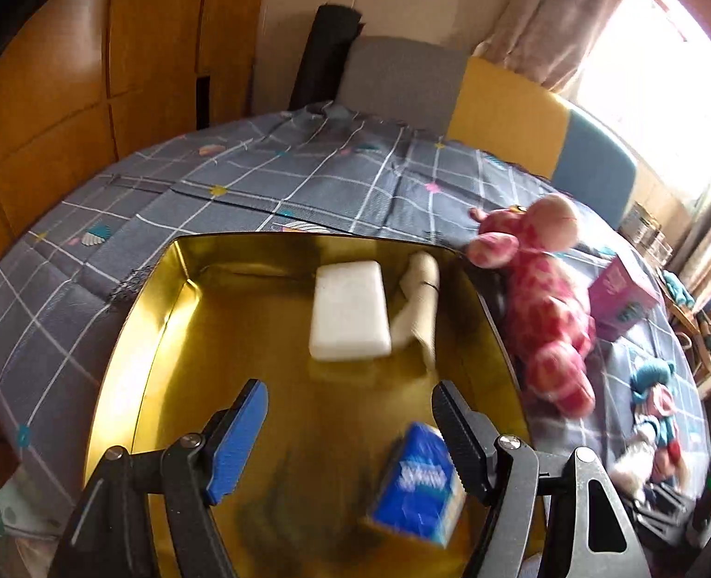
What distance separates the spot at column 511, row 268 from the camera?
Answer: 28.3cm.
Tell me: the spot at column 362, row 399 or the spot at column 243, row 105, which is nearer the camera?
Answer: The spot at column 362, row 399.
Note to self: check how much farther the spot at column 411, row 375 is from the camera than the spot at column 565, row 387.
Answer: 6.8cm.
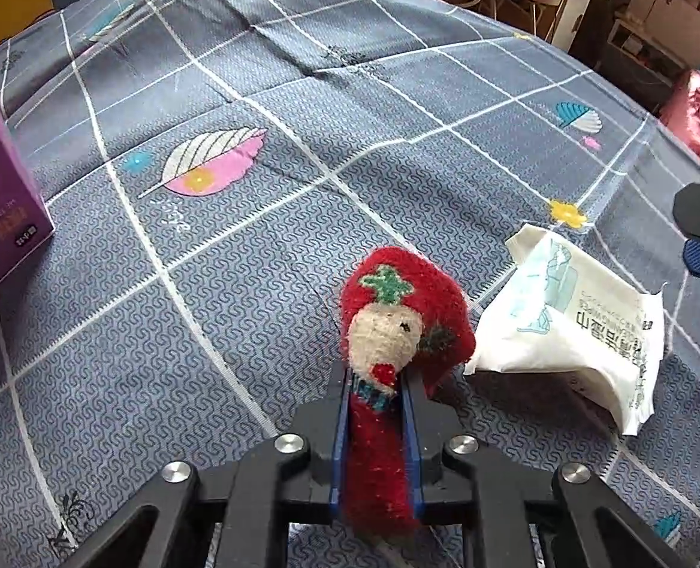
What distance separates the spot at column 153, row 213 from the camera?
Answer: 17.7cm.
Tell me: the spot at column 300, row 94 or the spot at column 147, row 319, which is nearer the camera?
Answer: The spot at column 147, row 319.
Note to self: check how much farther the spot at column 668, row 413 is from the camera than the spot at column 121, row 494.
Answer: 2.4cm.
